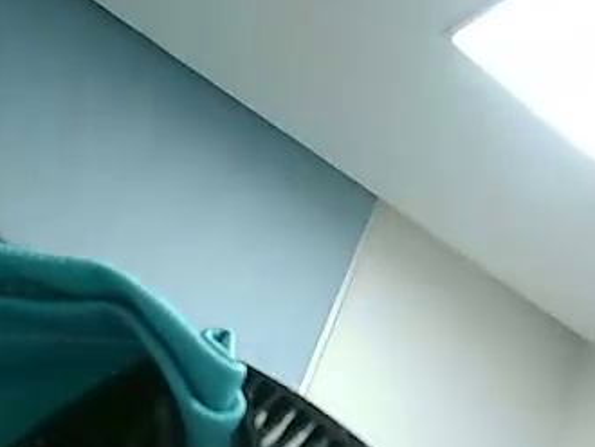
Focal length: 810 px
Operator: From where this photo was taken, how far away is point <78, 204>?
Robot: 2.14 metres
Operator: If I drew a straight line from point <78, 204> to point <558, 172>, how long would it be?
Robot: 1.31 metres
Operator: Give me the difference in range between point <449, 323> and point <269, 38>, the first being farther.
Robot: 0.68 metres
